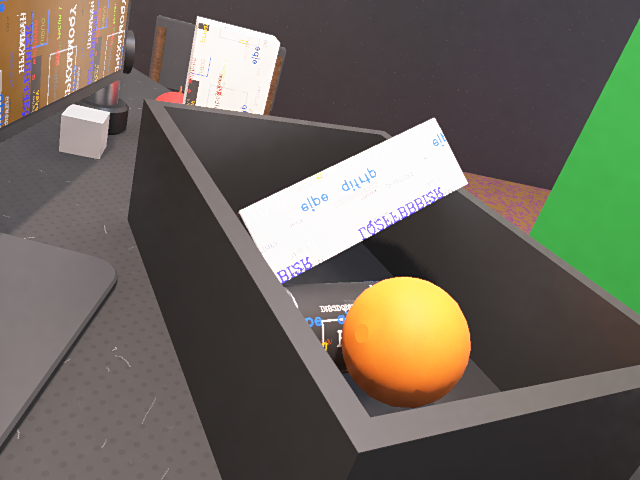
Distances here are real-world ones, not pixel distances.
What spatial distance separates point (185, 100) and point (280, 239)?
35.0cm

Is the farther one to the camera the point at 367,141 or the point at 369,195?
the point at 367,141

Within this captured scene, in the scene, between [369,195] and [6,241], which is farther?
[6,241]

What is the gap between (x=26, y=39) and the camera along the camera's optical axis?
1.179 feet

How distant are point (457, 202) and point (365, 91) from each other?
3.498 m

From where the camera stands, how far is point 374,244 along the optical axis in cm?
60.0

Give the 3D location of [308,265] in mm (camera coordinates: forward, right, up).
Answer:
(377, -8, -17)

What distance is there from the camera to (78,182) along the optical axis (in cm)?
56.6

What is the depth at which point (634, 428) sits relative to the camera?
321mm

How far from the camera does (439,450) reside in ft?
0.734

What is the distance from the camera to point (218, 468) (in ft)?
1.034

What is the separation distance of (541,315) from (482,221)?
0.308 feet

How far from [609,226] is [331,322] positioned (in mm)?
1696

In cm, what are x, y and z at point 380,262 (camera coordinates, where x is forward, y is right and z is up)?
(59.1, 6.5, -2.4)

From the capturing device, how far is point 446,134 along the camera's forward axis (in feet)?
13.543

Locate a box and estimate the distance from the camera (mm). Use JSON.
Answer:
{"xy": [352, 200], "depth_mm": 392}

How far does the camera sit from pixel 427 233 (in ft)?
1.731

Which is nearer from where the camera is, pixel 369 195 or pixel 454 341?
pixel 454 341
